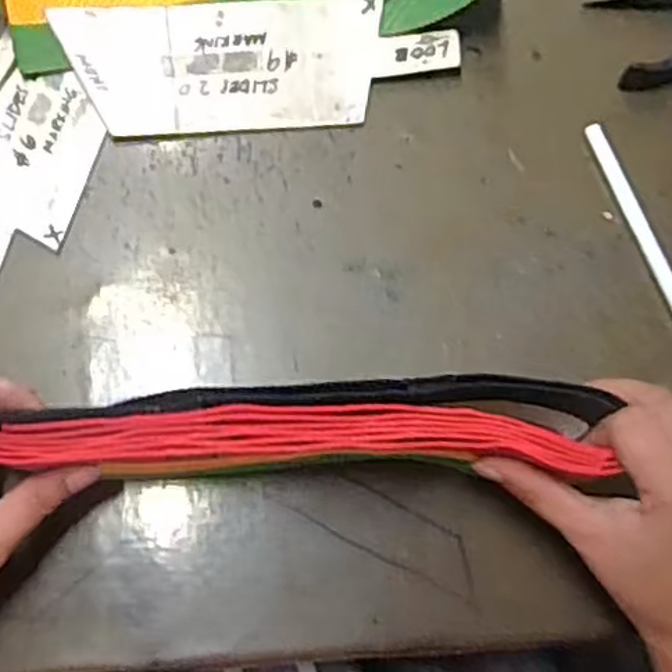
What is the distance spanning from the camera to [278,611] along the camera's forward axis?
40.7cm

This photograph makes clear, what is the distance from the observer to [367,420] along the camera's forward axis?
350mm

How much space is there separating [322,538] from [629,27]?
36.5 centimetres

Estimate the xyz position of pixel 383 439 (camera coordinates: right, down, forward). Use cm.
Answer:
(2.1, 4.5, 35.2)

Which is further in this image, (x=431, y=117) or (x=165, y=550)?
(x=431, y=117)

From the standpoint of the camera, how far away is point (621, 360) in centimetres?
45.9

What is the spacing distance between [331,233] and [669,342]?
0.645ft

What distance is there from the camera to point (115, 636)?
0.40m

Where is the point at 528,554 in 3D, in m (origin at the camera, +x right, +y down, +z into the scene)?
(0.099, 0.113, 0.420)

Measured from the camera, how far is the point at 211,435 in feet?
1.13

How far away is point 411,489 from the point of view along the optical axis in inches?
16.77

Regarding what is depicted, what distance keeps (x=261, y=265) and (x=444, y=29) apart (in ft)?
0.58

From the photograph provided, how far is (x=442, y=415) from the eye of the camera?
0.35 metres

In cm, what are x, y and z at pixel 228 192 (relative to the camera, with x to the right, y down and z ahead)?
(-6.1, -8.1, 45.5)

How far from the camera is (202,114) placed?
461 millimetres

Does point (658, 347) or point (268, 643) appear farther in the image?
point (658, 347)

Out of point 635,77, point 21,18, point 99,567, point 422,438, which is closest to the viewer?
point 422,438

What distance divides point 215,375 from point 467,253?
0.16 m

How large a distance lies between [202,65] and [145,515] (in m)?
0.26

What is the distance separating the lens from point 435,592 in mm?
411

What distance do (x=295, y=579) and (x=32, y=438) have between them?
15.6 centimetres

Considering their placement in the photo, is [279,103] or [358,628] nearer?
[358,628]

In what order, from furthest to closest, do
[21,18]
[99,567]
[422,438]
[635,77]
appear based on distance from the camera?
[635,77] > [21,18] > [99,567] > [422,438]
